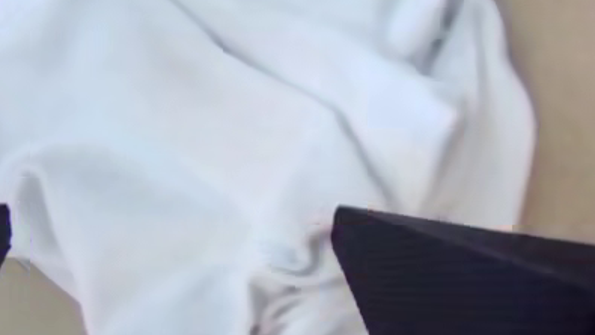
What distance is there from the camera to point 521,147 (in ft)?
0.697

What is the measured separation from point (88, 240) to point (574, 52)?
0.835 ft

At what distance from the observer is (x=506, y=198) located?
21.1 cm

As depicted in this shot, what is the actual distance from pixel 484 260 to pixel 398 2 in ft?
0.495

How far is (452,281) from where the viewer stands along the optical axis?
0.075 meters

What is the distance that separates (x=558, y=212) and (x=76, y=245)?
8.84 inches

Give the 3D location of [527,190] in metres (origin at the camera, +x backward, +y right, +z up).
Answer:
(-0.239, 0.115, -0.015)

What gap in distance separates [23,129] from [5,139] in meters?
0.012

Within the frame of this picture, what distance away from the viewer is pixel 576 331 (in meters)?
0.052

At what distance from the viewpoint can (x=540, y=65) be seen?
0.245 m

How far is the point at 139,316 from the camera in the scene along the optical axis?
0.195 meters

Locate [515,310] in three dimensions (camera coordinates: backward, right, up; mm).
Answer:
(-61, 29, -19)

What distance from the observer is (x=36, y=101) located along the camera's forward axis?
0.749 feet

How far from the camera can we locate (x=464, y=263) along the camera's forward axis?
0.235ft

